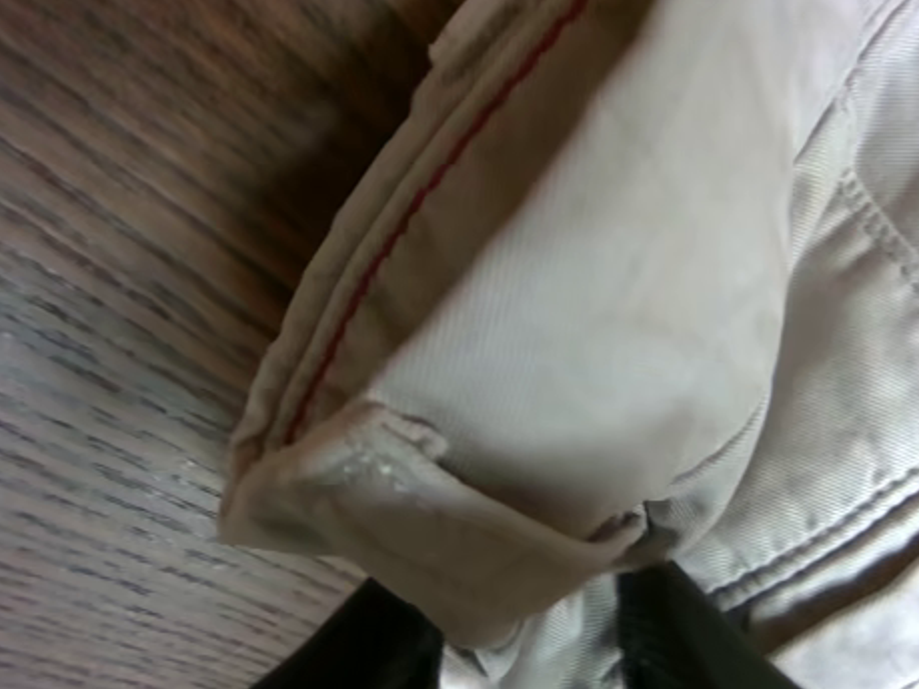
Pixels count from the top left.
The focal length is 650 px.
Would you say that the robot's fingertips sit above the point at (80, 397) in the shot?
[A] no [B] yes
[A] no
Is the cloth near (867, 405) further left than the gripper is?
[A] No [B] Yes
[A] No
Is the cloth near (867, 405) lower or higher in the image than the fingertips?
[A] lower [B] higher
[B] higher
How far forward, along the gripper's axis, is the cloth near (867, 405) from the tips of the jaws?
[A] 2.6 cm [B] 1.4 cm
[A] 2.6 cm
